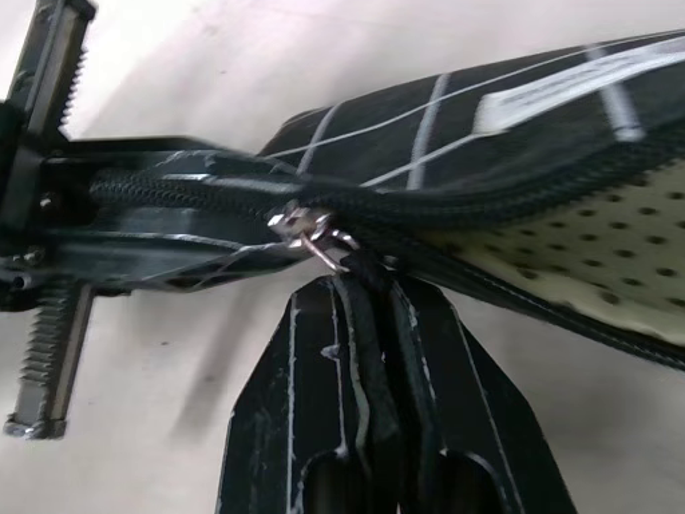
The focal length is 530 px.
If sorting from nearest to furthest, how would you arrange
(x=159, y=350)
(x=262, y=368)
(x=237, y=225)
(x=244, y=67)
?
(x=262, y=368), (x=237, y=225), (x=159, y=350), (x=244, y=67)

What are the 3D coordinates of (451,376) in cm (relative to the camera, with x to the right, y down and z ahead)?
(1.3, 1.5, 6.6)

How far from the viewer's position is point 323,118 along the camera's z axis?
16.3cm

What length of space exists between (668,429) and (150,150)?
13.0cm

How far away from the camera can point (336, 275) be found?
0.09 m

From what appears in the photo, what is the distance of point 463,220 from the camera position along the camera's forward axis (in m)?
0.08

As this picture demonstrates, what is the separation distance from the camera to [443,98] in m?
0.12

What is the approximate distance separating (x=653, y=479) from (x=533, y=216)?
82 millimetres

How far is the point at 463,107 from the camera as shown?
0.366ft

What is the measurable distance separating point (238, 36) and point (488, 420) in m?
0.23

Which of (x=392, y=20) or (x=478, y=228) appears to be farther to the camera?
(x=392, y=20)

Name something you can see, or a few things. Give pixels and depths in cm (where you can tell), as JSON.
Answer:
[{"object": "small silver zipper slider", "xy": [309, 236], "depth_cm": 8.6}, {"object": "black zipper pull cord", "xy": [364, 269]}]

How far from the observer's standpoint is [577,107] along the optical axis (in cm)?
8.2

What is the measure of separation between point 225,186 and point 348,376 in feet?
0.17

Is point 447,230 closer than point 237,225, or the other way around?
point 447,230

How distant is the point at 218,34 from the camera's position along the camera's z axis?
254 millimetres

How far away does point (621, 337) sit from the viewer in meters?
0.09

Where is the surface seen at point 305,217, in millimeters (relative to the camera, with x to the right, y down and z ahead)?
(-6, -7, 87)
